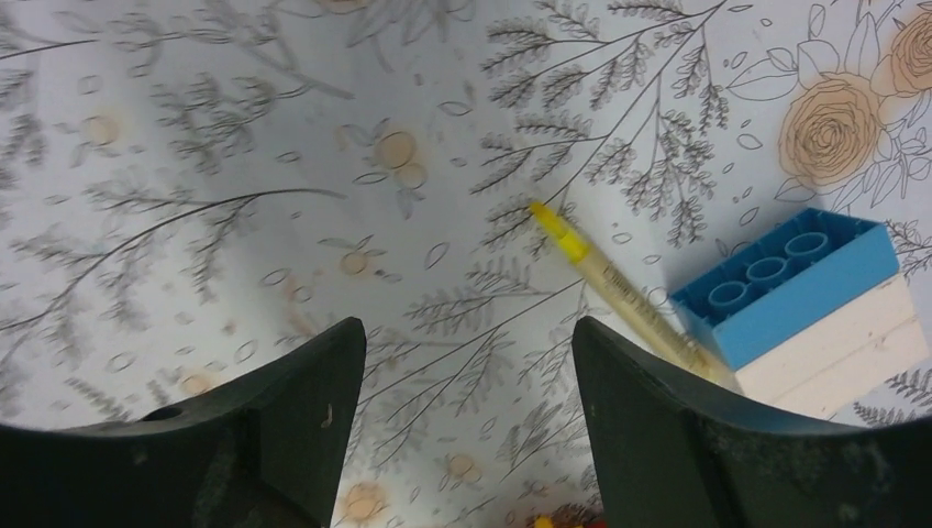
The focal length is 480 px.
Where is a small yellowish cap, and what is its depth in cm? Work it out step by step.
Pixel: (567, 239)
Edge pixels: (531, 203), (584, 256)
Size in the image = √((584 − 531)² + (256 − 203)²) = 75 px
Real size ≈ 2.6 cm
Distance = focal length × real size / size in the image = 480 × 2.6 / 75 = 16.6 cm
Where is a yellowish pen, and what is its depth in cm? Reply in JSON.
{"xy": [670, 345], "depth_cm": 18.5}
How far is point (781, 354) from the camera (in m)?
0.16
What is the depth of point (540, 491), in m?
0.21
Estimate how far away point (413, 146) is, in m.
0.16
